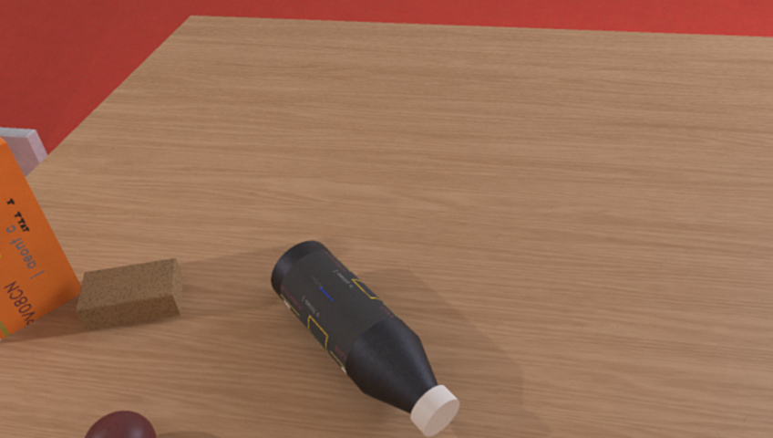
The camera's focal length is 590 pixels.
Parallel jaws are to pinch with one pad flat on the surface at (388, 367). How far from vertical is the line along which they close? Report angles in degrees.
36 deg
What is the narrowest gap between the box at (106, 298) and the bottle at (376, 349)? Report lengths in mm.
76 mm
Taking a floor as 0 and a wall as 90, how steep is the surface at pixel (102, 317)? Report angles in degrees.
90 deg
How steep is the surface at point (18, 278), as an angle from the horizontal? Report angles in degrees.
90 deg
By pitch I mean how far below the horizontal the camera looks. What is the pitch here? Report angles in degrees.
40 deg
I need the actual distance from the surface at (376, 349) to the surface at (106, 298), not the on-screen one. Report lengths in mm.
223 mm
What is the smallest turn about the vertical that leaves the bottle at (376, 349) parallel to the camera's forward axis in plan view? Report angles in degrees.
37 deg
